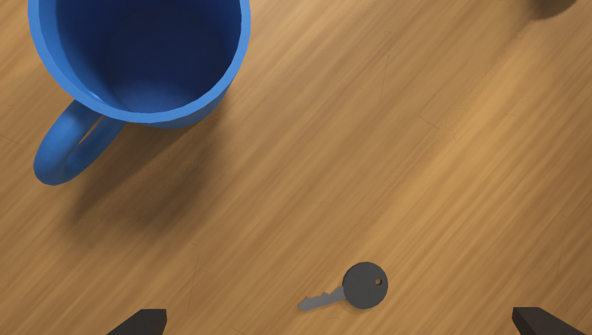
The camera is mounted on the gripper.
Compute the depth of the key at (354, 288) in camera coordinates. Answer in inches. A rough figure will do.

11 in.

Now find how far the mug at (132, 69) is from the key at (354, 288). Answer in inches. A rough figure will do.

7 in

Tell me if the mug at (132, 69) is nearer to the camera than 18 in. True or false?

True

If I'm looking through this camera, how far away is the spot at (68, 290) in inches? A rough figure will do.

It's about 10 in away.

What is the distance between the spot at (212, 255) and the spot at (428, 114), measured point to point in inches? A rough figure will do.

roughly 6 in

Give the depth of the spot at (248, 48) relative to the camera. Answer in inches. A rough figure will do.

That's 11 in.

